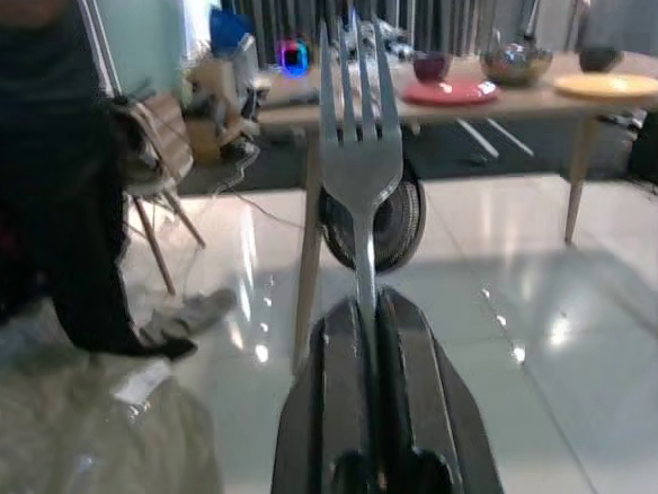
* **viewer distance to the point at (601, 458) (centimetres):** 94.1
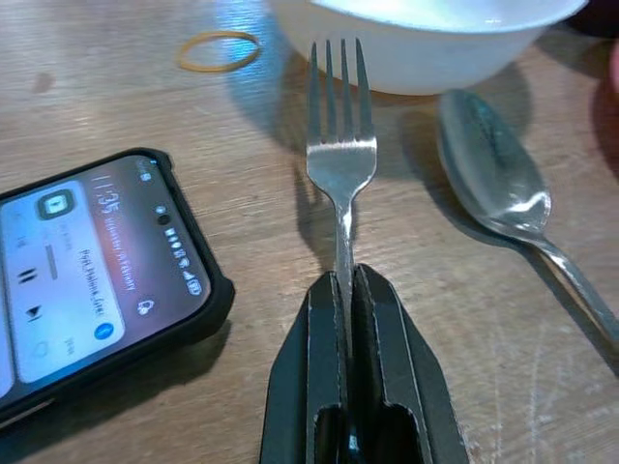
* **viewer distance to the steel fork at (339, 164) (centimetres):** 12.5
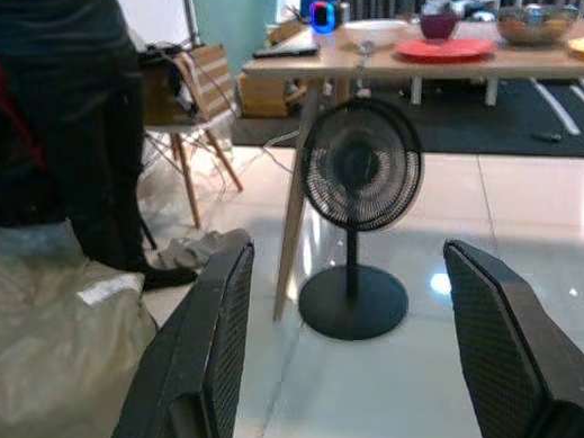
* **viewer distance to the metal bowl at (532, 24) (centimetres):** 90.2
